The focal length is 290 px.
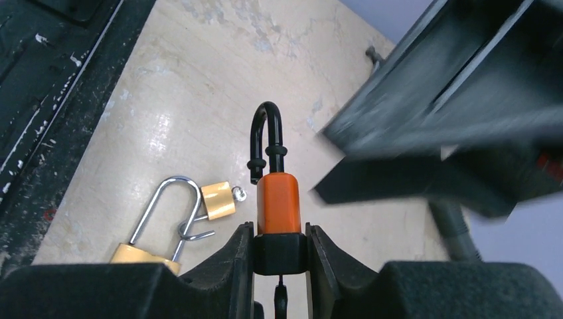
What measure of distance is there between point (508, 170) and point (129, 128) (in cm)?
31.6

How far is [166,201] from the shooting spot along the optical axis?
290 mm

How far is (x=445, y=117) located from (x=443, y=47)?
26mm

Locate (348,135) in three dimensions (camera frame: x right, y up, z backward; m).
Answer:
(0.022, 0.010, -0.101)

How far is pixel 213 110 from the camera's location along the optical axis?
352 millimetres

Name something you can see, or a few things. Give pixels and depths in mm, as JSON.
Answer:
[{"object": "lock", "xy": [277, 203], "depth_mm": 122}]

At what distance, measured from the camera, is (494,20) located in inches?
4.05

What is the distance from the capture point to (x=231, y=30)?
407 millimetres

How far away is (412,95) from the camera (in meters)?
0.101

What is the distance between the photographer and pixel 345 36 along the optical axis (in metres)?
0.568

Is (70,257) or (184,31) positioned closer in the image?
(70,257)

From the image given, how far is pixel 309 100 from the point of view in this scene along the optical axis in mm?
454

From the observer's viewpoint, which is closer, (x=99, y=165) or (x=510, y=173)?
(x=510, y=173)

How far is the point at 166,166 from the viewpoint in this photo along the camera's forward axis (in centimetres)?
30.1

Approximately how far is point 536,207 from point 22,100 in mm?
776

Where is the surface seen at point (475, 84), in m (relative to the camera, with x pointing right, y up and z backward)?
(0.066, 0.027, -0.099)

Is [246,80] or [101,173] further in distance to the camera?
[246,80]

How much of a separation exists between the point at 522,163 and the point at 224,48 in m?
0.353
